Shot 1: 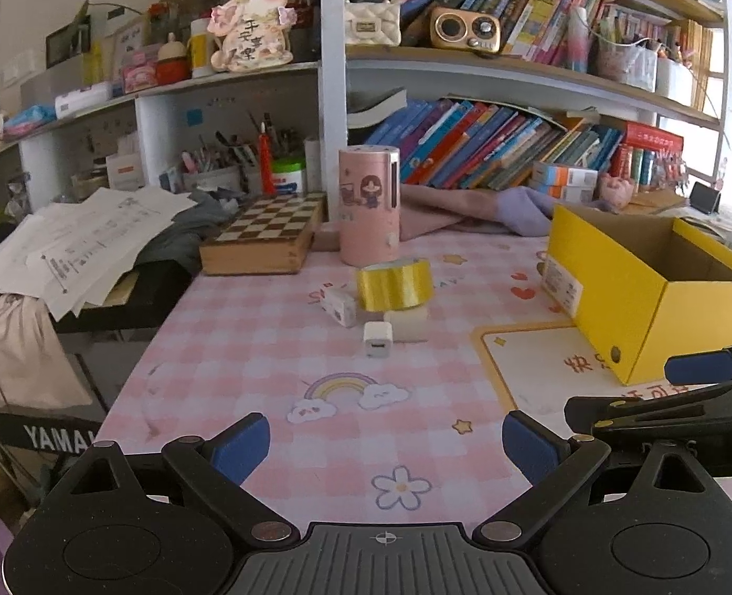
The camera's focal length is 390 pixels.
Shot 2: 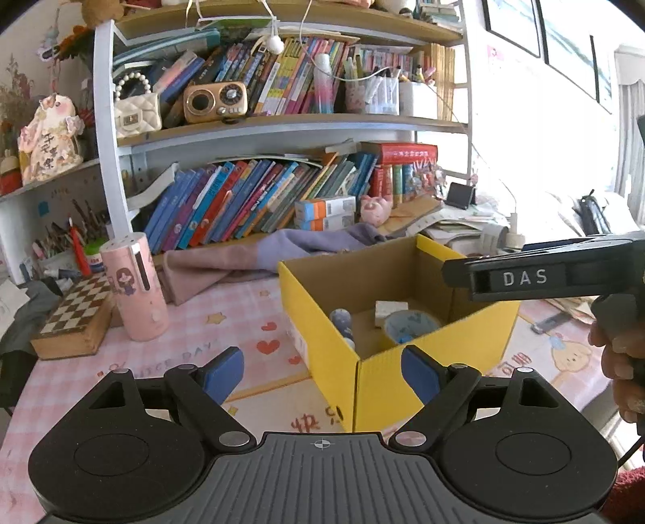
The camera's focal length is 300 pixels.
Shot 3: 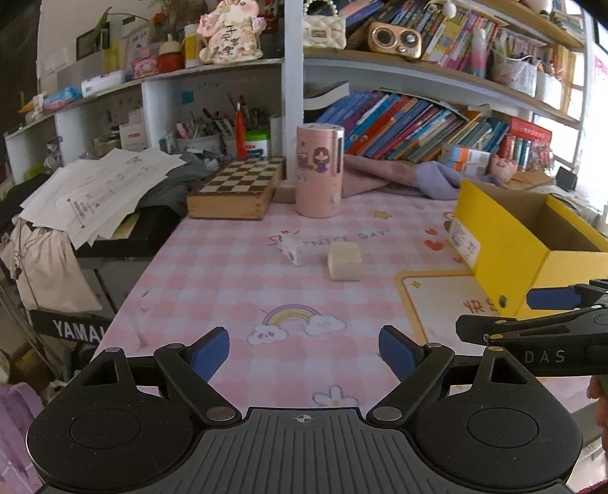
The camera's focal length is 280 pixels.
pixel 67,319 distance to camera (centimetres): 69.8
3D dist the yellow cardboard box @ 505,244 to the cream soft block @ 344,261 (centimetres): 21.5
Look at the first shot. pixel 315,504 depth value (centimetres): 23.2
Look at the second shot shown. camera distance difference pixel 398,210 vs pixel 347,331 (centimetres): 38.4
